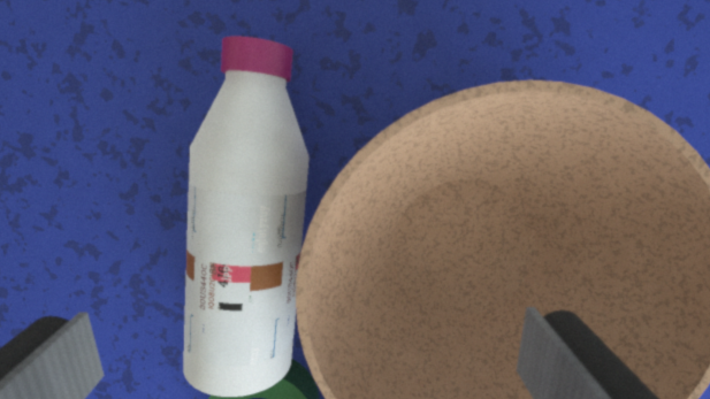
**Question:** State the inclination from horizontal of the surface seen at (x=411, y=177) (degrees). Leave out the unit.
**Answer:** 46

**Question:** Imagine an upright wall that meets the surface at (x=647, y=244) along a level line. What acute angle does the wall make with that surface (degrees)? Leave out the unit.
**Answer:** 27

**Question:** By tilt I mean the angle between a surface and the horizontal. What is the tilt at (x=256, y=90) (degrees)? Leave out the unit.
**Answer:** 29

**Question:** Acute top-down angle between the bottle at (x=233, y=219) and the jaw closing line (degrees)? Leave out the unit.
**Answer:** 83

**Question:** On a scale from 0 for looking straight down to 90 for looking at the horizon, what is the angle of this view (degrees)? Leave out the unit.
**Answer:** 11

